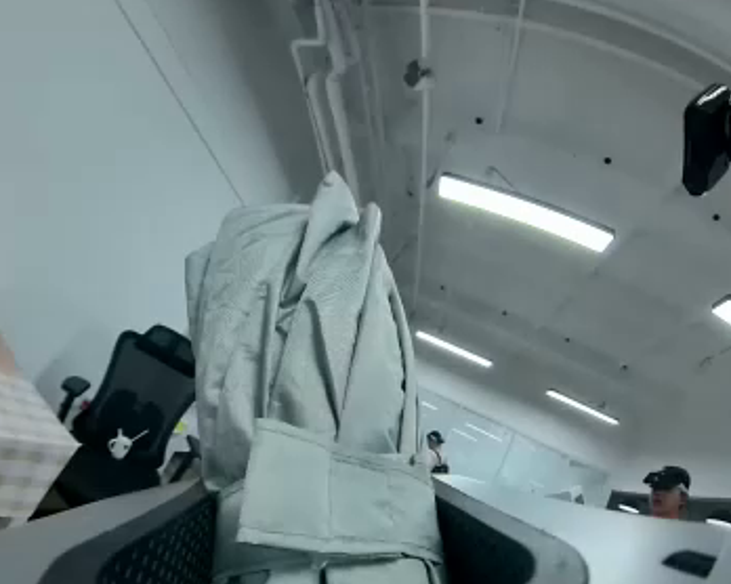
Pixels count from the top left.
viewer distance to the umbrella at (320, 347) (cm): 9.7
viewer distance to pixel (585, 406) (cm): 496.1
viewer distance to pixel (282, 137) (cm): 223.5
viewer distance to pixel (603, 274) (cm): 282.2
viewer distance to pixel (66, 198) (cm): 96.4
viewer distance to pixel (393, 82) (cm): 221.8
